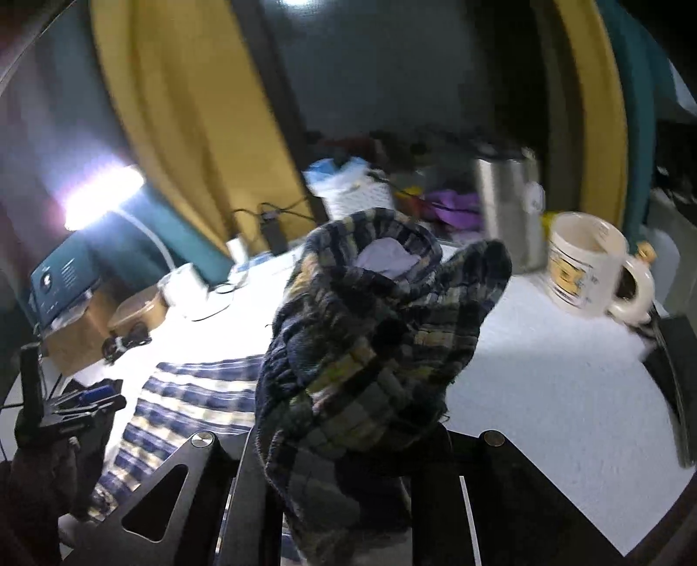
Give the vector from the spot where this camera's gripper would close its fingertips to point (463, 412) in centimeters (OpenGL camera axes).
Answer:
(9.8, -5.9, -6.8)

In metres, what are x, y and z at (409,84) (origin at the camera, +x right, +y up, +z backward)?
(0.120, 0.405, -0.378)

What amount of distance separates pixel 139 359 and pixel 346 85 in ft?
2.129

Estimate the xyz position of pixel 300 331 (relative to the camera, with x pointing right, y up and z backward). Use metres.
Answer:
(-0.013, -0.009, -0.075)

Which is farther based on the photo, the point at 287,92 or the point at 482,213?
the point at 287,92

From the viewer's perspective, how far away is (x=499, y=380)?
205 millimetres

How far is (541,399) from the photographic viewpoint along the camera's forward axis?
0.173m

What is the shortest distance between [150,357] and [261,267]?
0.283m

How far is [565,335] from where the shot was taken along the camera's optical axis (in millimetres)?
205

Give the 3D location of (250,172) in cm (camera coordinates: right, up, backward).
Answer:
(-17.3, 23.0, -42.8)

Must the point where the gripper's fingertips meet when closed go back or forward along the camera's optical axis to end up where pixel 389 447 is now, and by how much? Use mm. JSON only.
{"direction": "back", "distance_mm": 67}

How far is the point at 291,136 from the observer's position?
399mm

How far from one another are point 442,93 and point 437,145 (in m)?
0.117

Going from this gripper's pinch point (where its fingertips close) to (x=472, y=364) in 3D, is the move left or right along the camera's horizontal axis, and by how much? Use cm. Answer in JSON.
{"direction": "right", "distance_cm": 11.9}

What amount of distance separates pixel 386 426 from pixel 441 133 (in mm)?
545

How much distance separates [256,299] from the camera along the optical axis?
449mm

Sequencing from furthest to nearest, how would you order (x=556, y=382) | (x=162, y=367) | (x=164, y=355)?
(x=164, y=355) > (x=162, y=367) > (x=556, y=382)

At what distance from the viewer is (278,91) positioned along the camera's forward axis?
34.3 centimetres

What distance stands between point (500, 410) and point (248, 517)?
0.212 metres

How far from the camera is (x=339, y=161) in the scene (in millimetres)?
381

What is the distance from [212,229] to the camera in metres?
0.474

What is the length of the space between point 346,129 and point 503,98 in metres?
0.358

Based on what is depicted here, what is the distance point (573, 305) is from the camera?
0.211 metres

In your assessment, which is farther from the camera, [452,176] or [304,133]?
[452,176]

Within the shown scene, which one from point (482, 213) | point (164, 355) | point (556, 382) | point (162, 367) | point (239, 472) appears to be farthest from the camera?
point (164, 355)

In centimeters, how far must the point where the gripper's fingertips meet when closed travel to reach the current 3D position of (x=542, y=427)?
17.2
